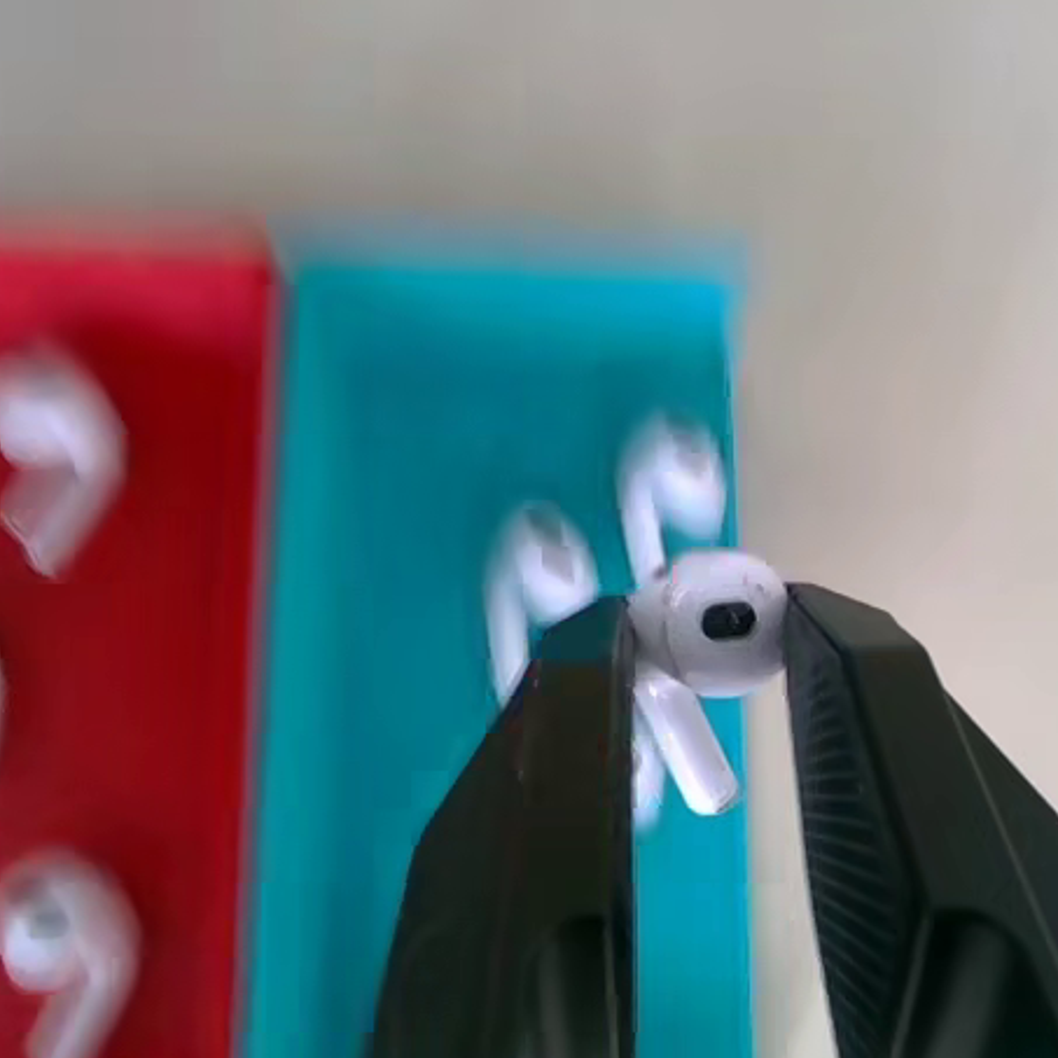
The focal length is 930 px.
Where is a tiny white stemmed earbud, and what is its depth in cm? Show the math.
Position in the image: (47, 412)
Endpoints: (28, 353), (81, 542)
Size in the image = √((81 - 28)² + (542 - 353)²) = 196 px
Real size ≈ 4.1 cm
Depth = focal length · real size / size in the image = 930 · 4.1 / 196 = 19.5 cm
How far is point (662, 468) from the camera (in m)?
0.183
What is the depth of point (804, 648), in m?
0.089
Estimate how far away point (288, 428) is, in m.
0.170
